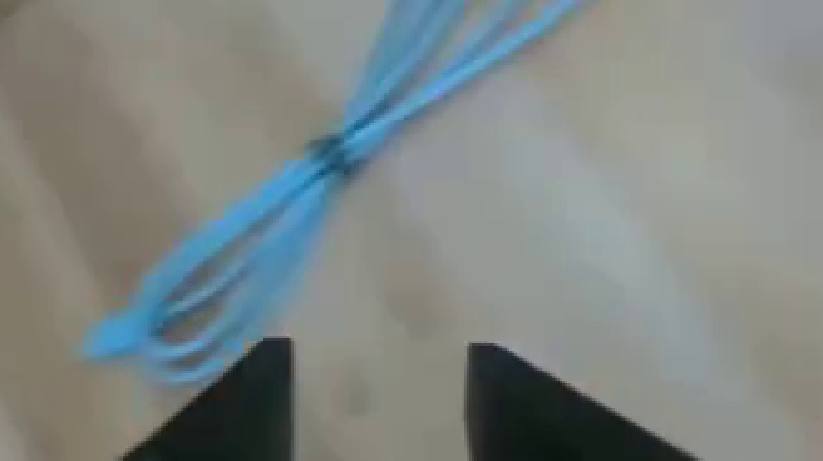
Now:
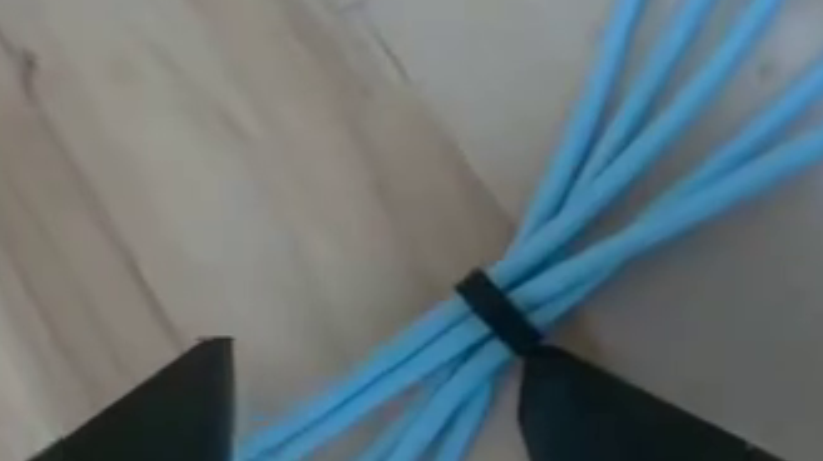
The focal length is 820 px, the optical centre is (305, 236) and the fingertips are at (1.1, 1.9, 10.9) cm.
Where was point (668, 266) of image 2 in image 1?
[414, 125]
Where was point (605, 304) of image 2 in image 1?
[385, 147]
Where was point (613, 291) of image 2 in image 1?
[396, 139]
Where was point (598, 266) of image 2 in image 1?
[386, 127]
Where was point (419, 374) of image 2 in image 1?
[286, 193]
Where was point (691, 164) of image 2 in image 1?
[423, 78]
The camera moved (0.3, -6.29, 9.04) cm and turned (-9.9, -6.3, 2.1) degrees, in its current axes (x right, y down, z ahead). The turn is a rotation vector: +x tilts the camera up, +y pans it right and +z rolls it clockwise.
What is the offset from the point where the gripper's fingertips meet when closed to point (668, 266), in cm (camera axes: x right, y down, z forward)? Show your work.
Match in image 1: (414, 125)
Lens distortion: small
With the camera's turn undone = (414, 125) rotated by (9.9, 6.3, -2.1) degrees = (507, -34)
Parallax in y = -34 - 266 = -300 px
Pixels from centre = -34 - 236 = -270 px
Depth = (focal length * move down - pixels from centre * move ahead) / parallax = (820 * (-6.29) - (-270) * 9.04) / (-300) = (-5157.8 - (-2440.8)) / (-300) = -2717 / (-300) = 9.1 cm
Right of the camera = (x - centre x) * depth / focal length = (668 - 305) * 9.1 / 820 = 4.0 cm
Down from the camera = (y - centre y) * depth / focal length = (266 - 236) * 9.1 / 820 = 0.3 cm
Offset = (right, down, depth) - fingertips = (4.0, 0.3, 9.1) - (1.1, 1.9, 10.9) = (2.9, -1.6, -1.8) cm
Between the fingers? no
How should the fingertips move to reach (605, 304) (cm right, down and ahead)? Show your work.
Match in image 1: (385, 147)
Lens distortion: small
With the camera's turn undone = (385, 147) rotated by (9.9, 6.3, -2.1) degrees = (476, -8)
Parallax in y = -8 - 304 = -312 px
Pixels from centre = -8 - 236 = -244 px
Depth = (focal length * move down - pixels from centre * move ahead) / parallax = (820 * (-6.29) - (-244) * 9.04) / (-312) = (-5157.8 - (-2205.76)) / (-312) = -2952.04 / (-312) = 9.5 cm
Right of the camera = (x - centre x) * depth / focal length = (605 - 305) * 9.5 / 820 = 3.5 cm
Down from the camera = (y - centre y) * depth / focal length = (304 - 236) * 9.5 / 820 = 0.8 cm
Offset = (right, down, depth) - fingertips = (3.5, 0.8, 9.5) - (1.1, 1.9, 10.9) = (2.4, -1.1, -1.4) cm
Between the fingers? maybe
